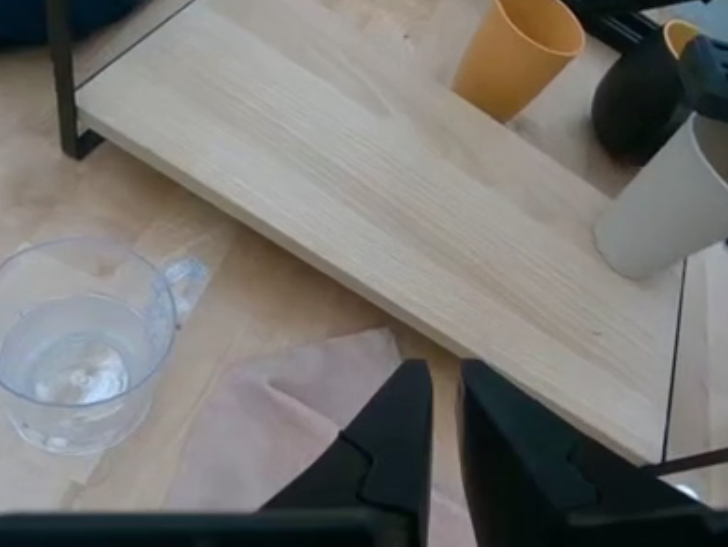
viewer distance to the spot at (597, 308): 40.4 centimeters
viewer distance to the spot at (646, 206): 38.0 centimeters
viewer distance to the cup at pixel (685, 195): 35.1 centimeters
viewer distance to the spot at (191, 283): 35.5 centimeters
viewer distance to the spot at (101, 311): 32.8 centimeters
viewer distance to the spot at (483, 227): 40.0 centimeters
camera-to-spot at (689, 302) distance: 51.5 centimeters
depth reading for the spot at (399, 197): 38.6 centimeters
